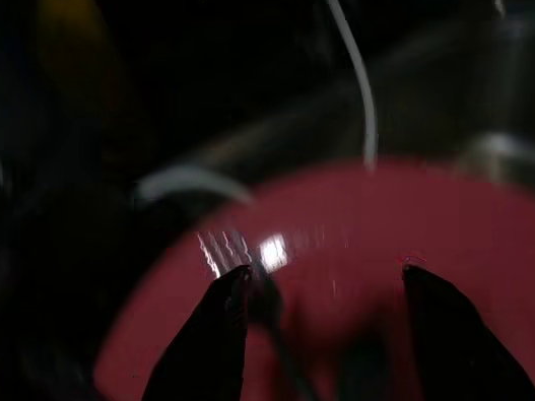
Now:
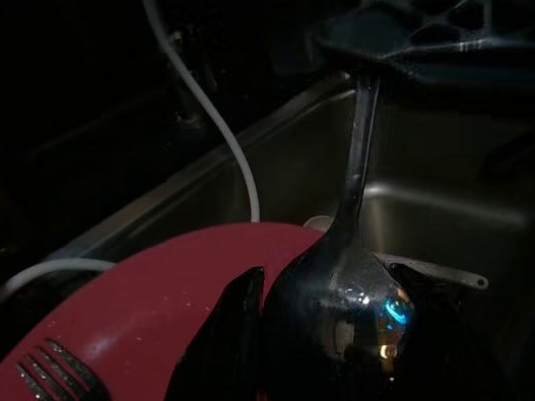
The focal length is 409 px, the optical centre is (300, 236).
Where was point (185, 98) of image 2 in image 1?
[317, 14]
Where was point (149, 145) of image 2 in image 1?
[273, 62]
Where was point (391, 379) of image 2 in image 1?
moved
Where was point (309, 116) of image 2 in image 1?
[446, 49]
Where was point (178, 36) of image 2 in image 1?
out of view
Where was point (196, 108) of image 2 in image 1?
[327, 26]
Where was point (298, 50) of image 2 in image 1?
out of view
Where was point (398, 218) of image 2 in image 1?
[518, 178]
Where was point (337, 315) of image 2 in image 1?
moved
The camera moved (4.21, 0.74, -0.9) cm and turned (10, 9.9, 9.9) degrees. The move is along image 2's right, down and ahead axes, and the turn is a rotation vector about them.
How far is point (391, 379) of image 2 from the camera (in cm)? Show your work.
Same point in image 1: it moved, so can't triangulate
Depth ≈ 8.0 cm
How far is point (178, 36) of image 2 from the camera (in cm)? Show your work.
Same point in image 1: out of view, so can't triangulate
Depth ≈ 44.3 cm
